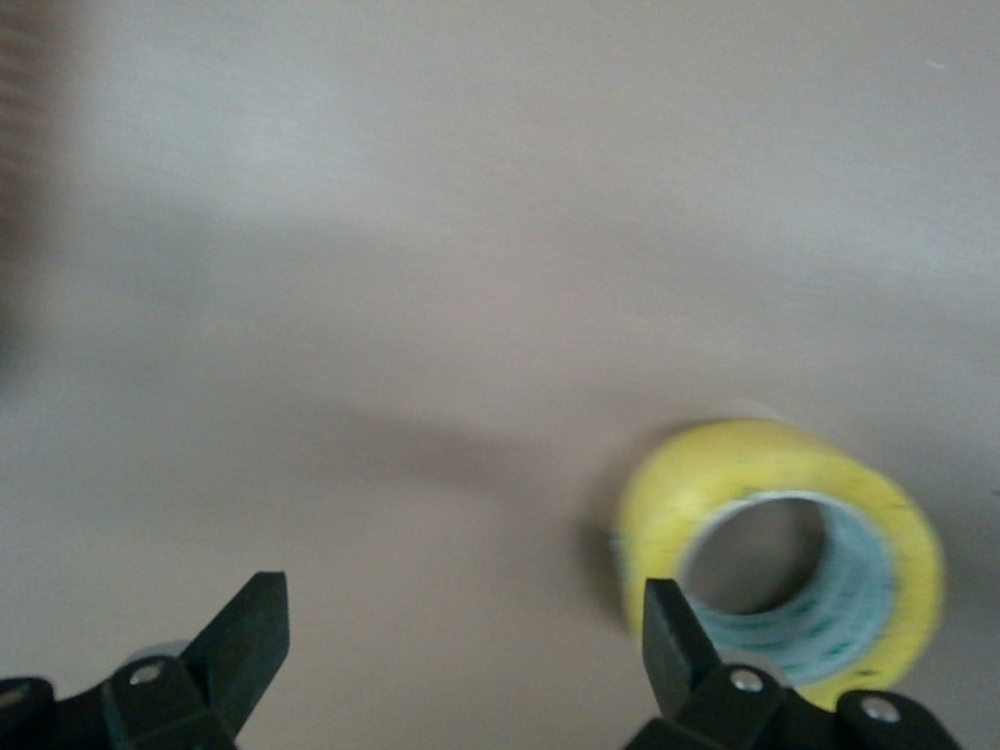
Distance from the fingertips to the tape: 0.167 m.
